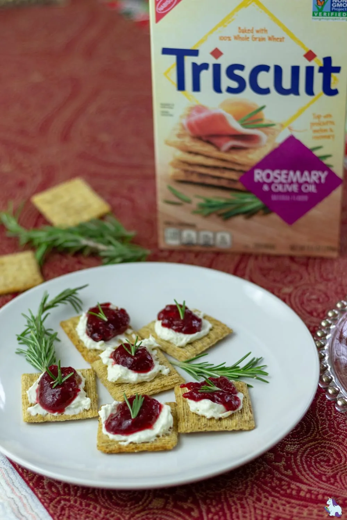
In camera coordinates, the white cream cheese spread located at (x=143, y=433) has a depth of 54.7 centimetres.
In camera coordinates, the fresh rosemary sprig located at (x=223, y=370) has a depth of 59.2 centimetres.
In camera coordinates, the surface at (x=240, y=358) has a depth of 60.6 centimetres.
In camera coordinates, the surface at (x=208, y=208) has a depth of 69.6 centimetres.
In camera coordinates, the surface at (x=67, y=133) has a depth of 85.6 centimetres.
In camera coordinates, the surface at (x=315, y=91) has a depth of 64.1 centimetres.
